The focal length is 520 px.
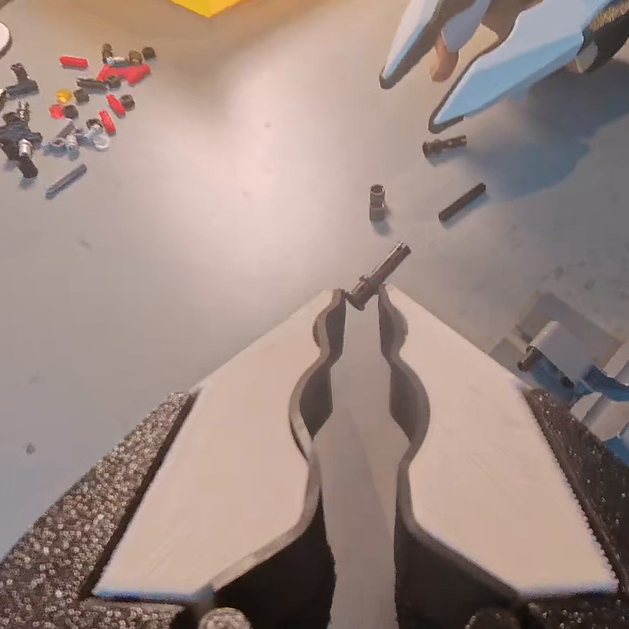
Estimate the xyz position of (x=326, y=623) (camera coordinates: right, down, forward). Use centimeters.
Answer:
(0.5, 9.4, 15.1)

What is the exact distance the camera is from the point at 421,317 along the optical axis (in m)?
0.118

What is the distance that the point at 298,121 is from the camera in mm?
297

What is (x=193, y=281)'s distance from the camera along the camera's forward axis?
0.235m

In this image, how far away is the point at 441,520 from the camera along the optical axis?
69 mm

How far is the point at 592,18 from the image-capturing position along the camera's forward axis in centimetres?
19.4

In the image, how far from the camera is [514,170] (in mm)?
260

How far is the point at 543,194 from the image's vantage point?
9.76 inches

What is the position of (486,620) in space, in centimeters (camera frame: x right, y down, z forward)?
(2.0, 3.6, 5.6)

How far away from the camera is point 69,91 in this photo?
0.320 meters

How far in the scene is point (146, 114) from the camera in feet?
1.015
